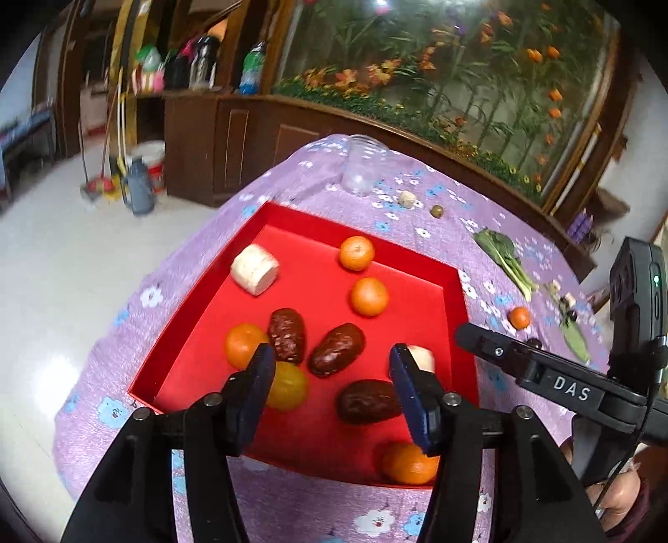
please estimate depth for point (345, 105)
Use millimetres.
1097 mm
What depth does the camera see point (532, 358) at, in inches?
3.5 in
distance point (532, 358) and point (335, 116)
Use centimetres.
134.5 cm
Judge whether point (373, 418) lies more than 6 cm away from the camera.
yes
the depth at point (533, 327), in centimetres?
29.9 cm
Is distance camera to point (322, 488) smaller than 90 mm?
no
